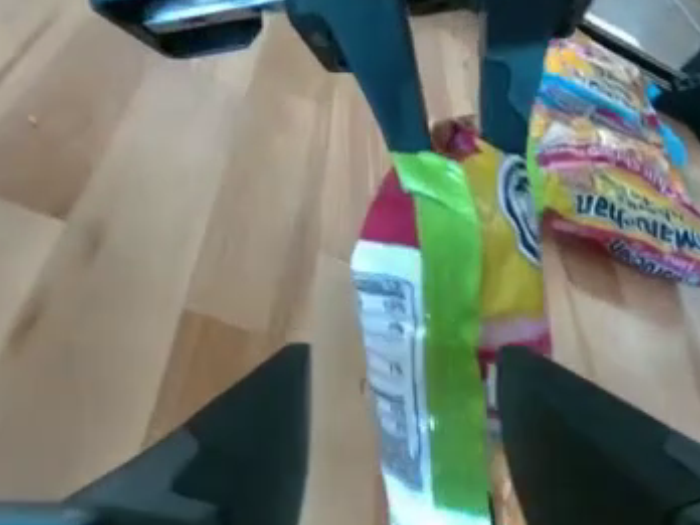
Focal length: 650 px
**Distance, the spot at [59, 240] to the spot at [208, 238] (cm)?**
5.1

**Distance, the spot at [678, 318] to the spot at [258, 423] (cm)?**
34.6

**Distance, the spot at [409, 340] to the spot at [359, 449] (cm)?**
10.0

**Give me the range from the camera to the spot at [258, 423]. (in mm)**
74

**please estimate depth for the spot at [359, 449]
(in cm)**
20.9

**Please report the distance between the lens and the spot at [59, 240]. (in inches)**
8.2

